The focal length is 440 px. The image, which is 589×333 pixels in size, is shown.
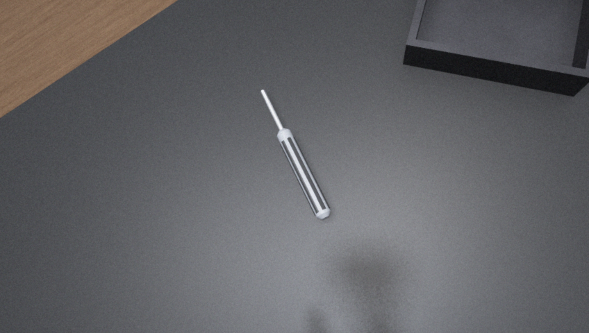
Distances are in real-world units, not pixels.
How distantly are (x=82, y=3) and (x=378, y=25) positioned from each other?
141.1 centimetres

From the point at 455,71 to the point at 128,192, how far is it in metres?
0.273

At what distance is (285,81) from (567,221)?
22.9cm

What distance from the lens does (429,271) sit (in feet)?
1.007

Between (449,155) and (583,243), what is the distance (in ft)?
0.340

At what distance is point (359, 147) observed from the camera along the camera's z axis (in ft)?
1.110

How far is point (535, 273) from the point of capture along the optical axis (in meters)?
0.296

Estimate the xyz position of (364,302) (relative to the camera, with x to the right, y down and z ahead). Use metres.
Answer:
(0.048, 0.094, 0.308)

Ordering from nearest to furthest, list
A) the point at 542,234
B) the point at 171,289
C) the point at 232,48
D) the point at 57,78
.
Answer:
the point at 542,234
the point at 171,289
the point at 232,48
the point at 57,78

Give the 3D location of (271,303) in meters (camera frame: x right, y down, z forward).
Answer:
(-0.017, 0.098, 0.317)

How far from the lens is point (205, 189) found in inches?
13.70

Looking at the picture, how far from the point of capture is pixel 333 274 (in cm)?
31.6

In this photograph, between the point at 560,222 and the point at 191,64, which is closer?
the point at 560,222

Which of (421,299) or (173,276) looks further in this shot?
(173,276)

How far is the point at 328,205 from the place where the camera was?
0.322 m

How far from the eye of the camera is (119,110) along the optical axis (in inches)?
14.93

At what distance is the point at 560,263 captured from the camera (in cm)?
29.6

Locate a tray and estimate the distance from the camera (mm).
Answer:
(507,35), 341 mm

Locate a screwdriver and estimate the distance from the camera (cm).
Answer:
(300, 167), 32.9 cm
